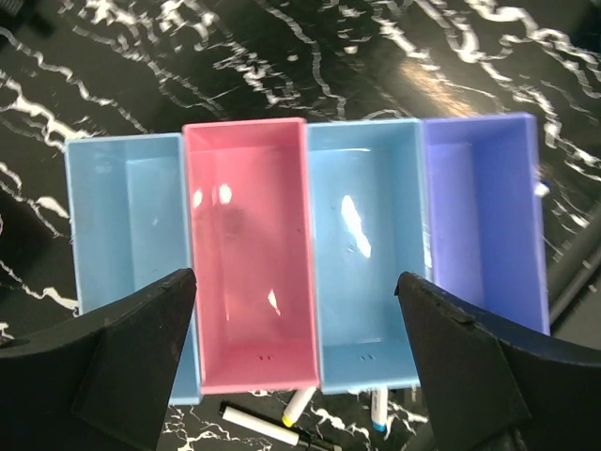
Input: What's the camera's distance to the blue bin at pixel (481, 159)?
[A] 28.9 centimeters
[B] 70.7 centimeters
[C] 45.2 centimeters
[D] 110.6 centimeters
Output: [A]
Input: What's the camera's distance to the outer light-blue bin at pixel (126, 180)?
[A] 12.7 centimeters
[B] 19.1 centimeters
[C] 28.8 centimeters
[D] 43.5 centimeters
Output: [C]
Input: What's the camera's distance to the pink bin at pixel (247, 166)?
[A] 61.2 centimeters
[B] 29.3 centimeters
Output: [B]
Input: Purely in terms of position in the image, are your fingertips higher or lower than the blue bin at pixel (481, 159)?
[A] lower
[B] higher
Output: [A]
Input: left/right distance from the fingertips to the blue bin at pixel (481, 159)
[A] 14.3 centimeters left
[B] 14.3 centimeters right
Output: [B]
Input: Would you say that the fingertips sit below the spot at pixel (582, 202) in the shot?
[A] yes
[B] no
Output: [A]
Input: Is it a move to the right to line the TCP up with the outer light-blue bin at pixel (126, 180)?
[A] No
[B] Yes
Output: [A]
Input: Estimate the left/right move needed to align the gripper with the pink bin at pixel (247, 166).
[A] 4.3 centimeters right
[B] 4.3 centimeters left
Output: [B]
